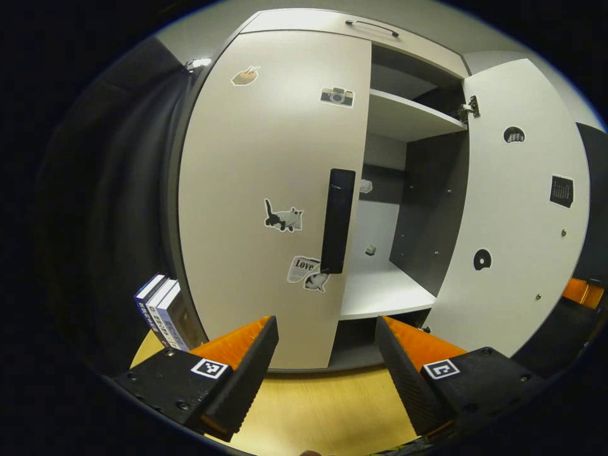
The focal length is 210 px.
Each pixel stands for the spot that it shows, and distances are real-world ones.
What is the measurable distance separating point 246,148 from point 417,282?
500mm

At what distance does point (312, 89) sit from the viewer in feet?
0.704

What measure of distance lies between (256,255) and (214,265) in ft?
0.219

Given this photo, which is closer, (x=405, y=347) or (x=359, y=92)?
(x=405, y=347)

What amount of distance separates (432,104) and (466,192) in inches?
10.94

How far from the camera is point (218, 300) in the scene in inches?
11.25

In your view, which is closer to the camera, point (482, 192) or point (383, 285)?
point (482, 192)

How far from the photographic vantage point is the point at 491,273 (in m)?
0.219

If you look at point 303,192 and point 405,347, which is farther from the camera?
point 303,192

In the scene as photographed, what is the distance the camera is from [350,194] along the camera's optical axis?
220mm

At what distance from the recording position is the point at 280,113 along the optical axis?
0.221 meters

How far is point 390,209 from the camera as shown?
1.808 ft

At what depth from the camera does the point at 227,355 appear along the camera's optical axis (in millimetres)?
82

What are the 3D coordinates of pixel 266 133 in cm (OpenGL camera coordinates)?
(-5.0, 13.4, -22.6)

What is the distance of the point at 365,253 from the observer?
1.901 ft

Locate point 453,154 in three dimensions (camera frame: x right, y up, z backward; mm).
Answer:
(303, 179, -310)

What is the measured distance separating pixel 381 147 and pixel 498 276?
465 mm

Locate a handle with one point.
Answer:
(372, 26)
